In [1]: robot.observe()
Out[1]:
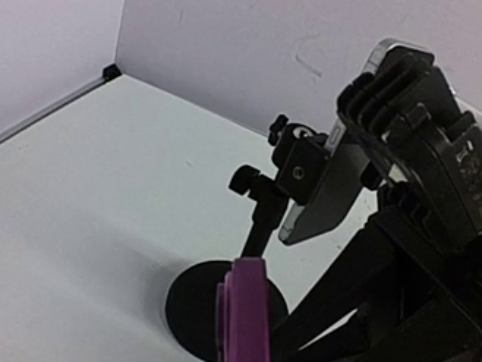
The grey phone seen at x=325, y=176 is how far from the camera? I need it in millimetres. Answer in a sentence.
It's roughly 290 mm from the lens.

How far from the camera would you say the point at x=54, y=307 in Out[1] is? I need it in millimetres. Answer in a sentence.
I'd say 401 mm.

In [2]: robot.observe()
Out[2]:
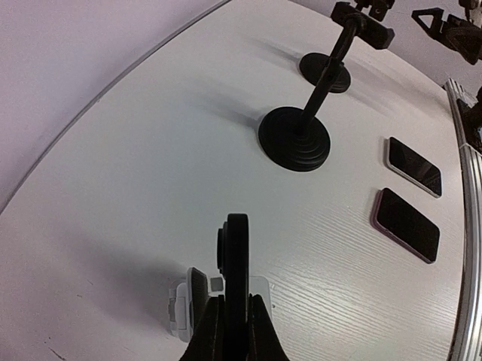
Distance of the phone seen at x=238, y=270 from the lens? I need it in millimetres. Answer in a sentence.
It's about 81 mm away.

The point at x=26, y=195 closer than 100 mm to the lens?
No.

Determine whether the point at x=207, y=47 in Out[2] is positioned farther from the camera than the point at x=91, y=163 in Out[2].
Yes.

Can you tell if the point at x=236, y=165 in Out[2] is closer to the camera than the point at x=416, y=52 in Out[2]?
Yes.

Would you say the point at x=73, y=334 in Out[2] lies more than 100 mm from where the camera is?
Yes.

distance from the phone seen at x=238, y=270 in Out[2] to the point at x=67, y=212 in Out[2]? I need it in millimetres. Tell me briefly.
Looks like 295 mm.

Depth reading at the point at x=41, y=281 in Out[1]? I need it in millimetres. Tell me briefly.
Roughly 417 mm from the viewpoint.

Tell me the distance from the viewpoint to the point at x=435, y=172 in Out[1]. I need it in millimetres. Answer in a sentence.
That's 111 mm.

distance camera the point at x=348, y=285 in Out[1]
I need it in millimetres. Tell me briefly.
177 mm.

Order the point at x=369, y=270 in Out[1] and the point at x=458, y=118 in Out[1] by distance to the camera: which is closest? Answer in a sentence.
It looks like the point at x=458, y=118 in Out[1] is nearer.

